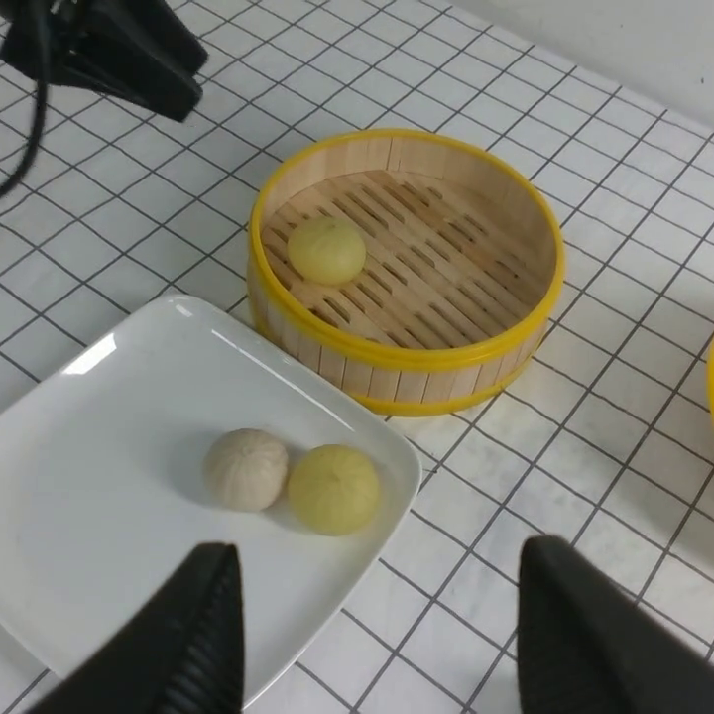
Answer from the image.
(1) For my lab report, what is the width of the steamer basket at (x=417, y=335)? (in meters)
Solution: 0.226
(2) For this image, determine the depth of the steamer basket at (x=417, y=335). (in meters)
Solution: 0.620
(3) depth from camera for the white plate
(in meters)
Solution: 0.549
